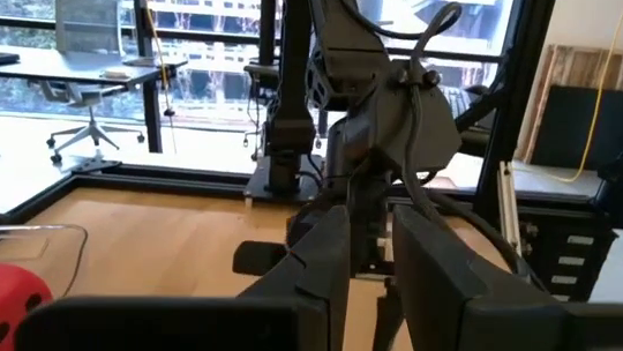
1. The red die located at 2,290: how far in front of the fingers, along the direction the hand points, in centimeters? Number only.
16.5
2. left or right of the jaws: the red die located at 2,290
left
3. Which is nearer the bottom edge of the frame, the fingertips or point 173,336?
point 173,336
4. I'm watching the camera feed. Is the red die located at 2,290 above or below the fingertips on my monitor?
below
